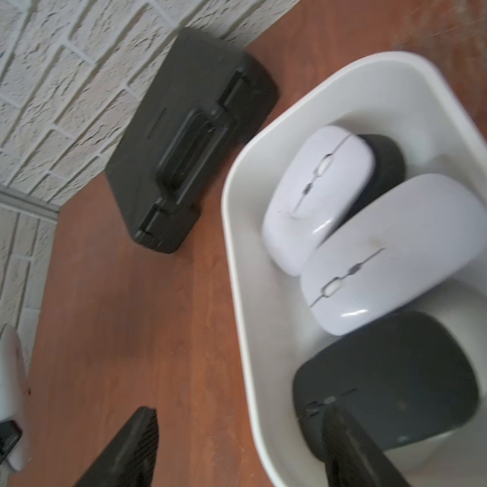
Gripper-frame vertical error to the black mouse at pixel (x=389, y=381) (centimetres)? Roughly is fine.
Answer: down by 3 cm
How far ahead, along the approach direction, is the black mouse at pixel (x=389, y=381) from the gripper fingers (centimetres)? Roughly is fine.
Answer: 5 cm
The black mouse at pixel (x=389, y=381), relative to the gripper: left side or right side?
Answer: right
